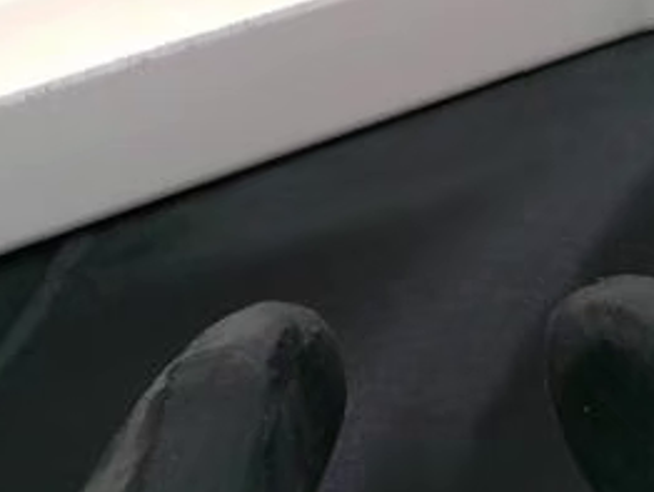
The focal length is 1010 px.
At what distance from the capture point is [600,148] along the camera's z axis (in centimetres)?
19.6

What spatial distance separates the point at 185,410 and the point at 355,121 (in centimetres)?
13.9

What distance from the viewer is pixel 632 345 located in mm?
82

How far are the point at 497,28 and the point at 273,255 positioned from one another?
68 mm

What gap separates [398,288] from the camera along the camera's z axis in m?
0.17

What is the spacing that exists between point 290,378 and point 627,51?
0.17 meters

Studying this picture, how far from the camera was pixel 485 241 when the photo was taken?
0.18 meters

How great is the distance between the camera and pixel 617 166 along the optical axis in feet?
0.63

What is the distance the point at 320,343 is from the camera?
9.1 centimetres

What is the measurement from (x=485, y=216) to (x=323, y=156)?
3.9cm

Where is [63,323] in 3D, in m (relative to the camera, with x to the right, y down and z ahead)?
(-0.047, 0.014, 0.183)

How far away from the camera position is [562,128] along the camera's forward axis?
204 millimetres

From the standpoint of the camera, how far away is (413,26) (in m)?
0.20

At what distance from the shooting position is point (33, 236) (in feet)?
0.64

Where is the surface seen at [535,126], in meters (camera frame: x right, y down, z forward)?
(0.043, -0.025, 0.206)

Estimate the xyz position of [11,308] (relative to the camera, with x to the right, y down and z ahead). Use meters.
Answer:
(-0.058, 0.011, 0.188)
